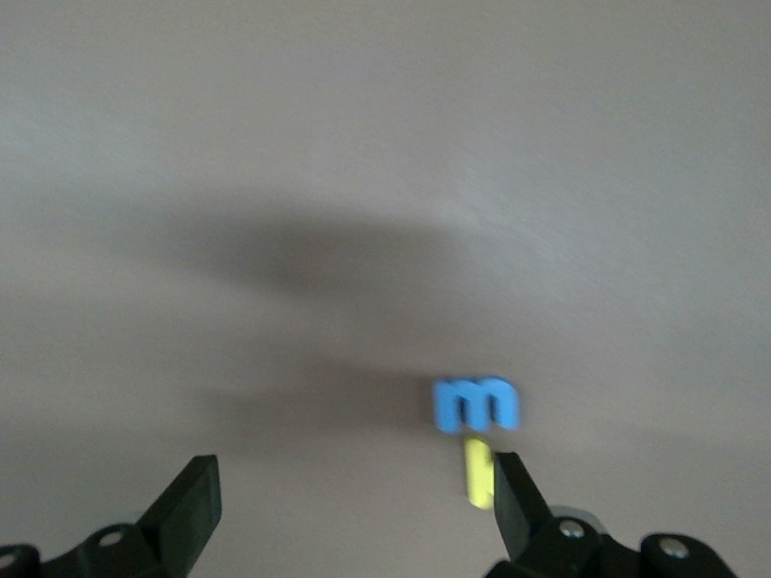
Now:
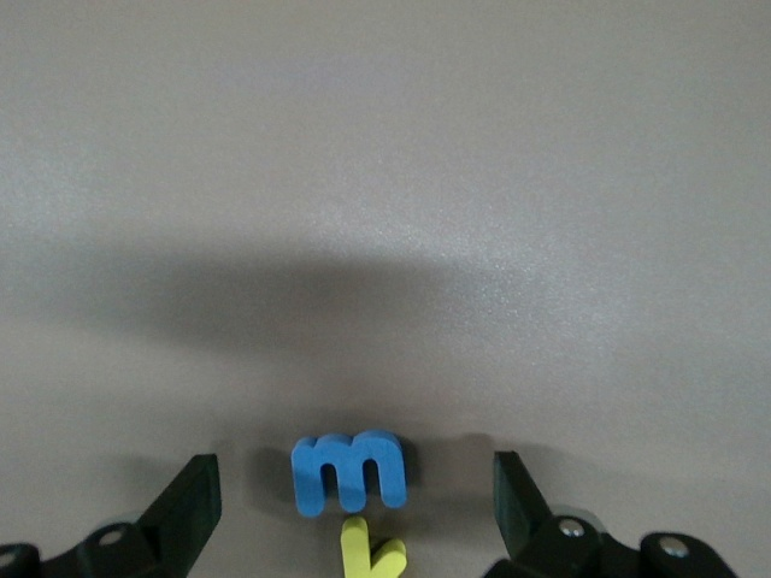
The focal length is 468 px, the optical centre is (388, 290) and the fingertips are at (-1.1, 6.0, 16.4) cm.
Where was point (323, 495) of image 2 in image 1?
[457, 418]
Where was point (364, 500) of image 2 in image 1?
[487, 423]
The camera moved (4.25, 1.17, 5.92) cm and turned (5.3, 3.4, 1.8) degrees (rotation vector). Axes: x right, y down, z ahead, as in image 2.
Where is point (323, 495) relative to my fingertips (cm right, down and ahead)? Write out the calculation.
Match in image 1: (457, 418)
Lens distortion: small
With the camera's turn undone = (457, 418) rotated by (-5.3, -3.4, -1.8) degrees = (435, 463)
Shift in x = 435 − 323 = 112 px
Pixels from centre = 435 − 388 = 47 px
Depth = (focal length × move right − pixels from centre × move ahead) ÷ shift = (468 × 4.25 − 47 × 5.92) ÷ 112 = (1989 − 278.24) ÷ 112 = 1710.76 ÷ 112 = 15.3 cm
Right of the camera = (x − centre x) × depth ÷ focal length = (323 − 388) × 15.3 ÷ 468 = -2.1 cm
Down from the camera = (y − centre y) × depth ÷ focal length = (495 − 290) × 15.3 ÷ 468 = 6.7 cm
Offset = (right, down, depth) − fingertips = (-2.1, 6.7, 15.3) − (-1.1, 6.0, 16.4) = (-1.0, 0.7, -1.1) cm
Between the fingers? yes
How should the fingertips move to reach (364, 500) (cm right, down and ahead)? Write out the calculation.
Match in image 1: (487, 423)
Lens distortion: small
With the camera's turn undone = (487, 423) rotated by (-5.3, -3.4, -1.8) degrees = (466, 467)
Shift in x = 466 − 364 = 102 px
Pixels from centre = 466 − 388 = 78 px
Depth = (focal length × move right − pixels from centre × move ahead) ÷ shift = (468 × 4.25 − 78 × 5.92) ÷ 102 = (1989 − 461.76) ÷ 102 = 1527.24 ÷ 102 = 15.0 cm
Right of the camera = (x − centre x) × depth ÷ focal length = (364 − 388) × 15.0 ÷ 468 = -0.8 cm
Down from the camera = (y − centre y) × depth ÷ focal length = (500 − 290) × 15.0 ÷ 468 = 6.7 cm
Offset = (right, down, depth) − fingertips = (-0.8, 6.7, 15.0) − (-1.1, 6.0, 16.4) = (0.3, 0.7, -1.4) cm
Between the fingers? yes
